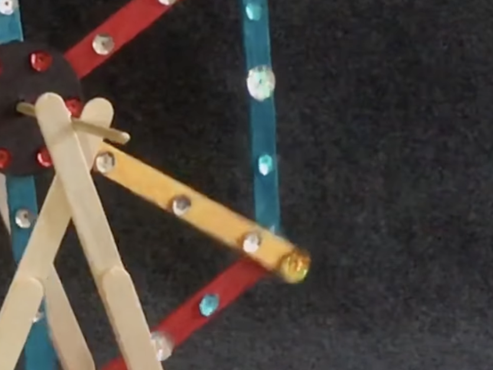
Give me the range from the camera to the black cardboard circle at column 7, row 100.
51.3 centimetres.
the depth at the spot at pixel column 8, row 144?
The depth is 51.6 centimetres.
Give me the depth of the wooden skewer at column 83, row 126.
It's about 50.4 centimetres away.
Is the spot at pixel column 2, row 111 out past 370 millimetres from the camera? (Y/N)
Y.
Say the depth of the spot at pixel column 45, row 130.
That's 50.3 centimetres.
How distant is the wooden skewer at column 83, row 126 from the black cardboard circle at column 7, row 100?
Estimated: 2.5 centimetres.
